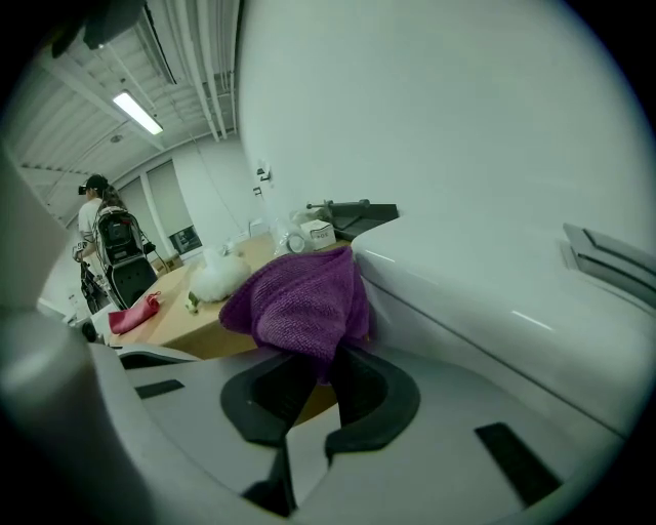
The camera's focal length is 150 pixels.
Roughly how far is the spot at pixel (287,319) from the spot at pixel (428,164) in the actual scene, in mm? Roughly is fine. 306 millimetres.
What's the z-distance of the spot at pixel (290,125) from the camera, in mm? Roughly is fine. 571 millimetres.
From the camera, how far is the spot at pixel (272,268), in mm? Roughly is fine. 99 millimetres.
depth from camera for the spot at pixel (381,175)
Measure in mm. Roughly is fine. 313 millimetres.
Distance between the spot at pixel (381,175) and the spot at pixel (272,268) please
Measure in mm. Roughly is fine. 328 millimetres.
